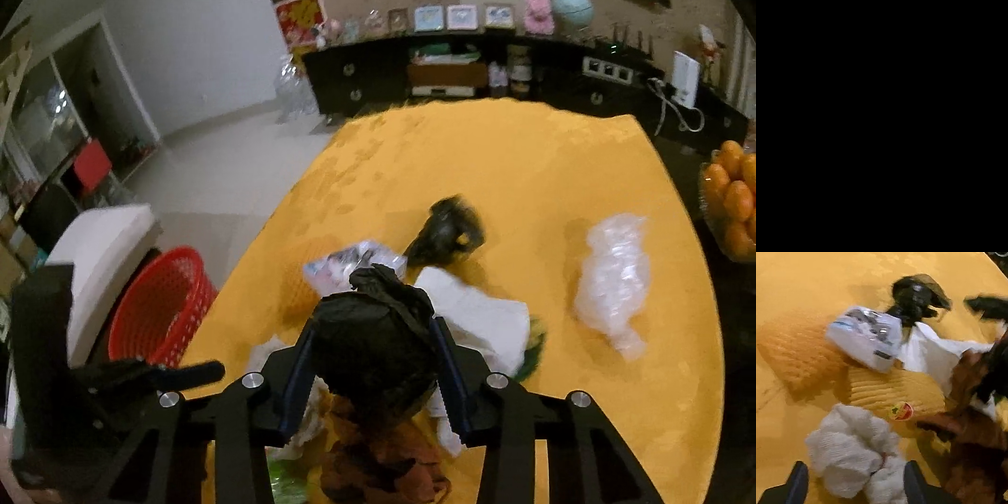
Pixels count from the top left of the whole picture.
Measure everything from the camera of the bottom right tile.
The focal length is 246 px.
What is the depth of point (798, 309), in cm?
23.4
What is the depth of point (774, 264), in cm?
27.0
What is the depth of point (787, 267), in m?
0.271
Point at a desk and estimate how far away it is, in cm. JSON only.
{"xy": [814, 263], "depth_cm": 28.6}
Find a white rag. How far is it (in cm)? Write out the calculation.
Pixel: (854, 457)
Opposite edges: (854, 496), (892, 429)
Size in pixels = √((892 − 854)² + (496 − 429)²) = 77 px
Physical size ≈ 4.5 cm
Distance from the camera = focal length × physical size / size in pixels = 246 × 4.5 / 77 = 14.4 cm
